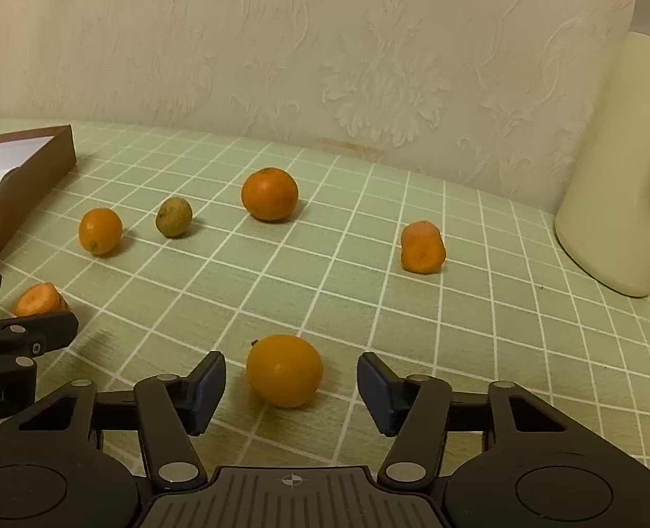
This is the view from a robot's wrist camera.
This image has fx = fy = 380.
Camera distance of point [545, 418] (millimetres)? Answer: 72 mm.
Estimate the distance that separates point [545, 418] and point [483, 311]. [millimetres] Answer: 178 mm.
Estimate, in the real 3D scene, the distance from point [300, 101] to point [599, 149]. [millimetres] Answer: 314 mm.
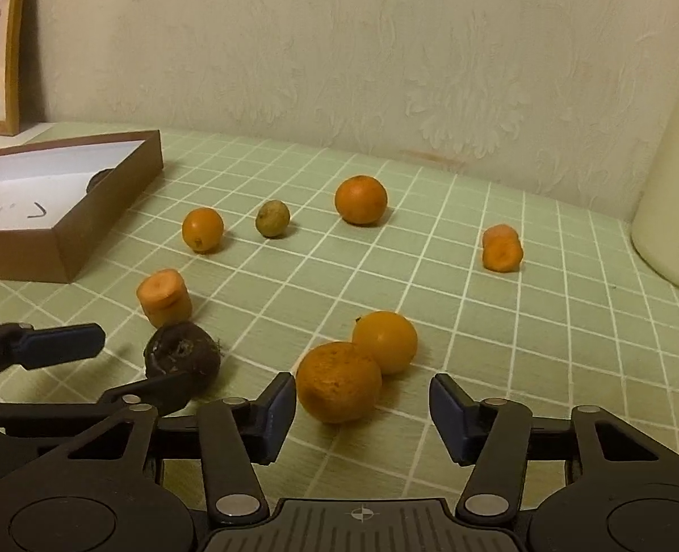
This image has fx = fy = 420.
Camera distance of point [177, 216] (millimetres)? Answer: 354 mm.
Estimate the distance that separates point [347, 461] and point [487, 316]. [millimetres] Answer: 138 mm.
Estimate, in the real 3D scene, the distance from point [650, 387] to point [177, 216]. [millimetres] Answer: 388 mm.
